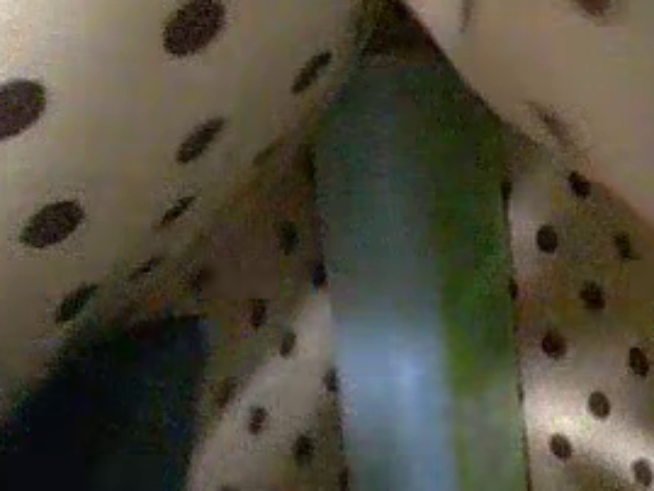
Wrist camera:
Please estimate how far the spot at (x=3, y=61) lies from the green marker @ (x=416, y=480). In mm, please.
77 millimetres
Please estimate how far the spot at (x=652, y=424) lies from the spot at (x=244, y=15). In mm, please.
84 millimetres
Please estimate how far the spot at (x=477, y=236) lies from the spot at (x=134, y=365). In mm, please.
55 millimetres
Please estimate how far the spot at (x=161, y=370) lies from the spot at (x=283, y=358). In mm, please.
58 millimetres
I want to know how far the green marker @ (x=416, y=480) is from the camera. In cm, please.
11.7 centimetres
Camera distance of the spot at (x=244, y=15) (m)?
0.067 metres
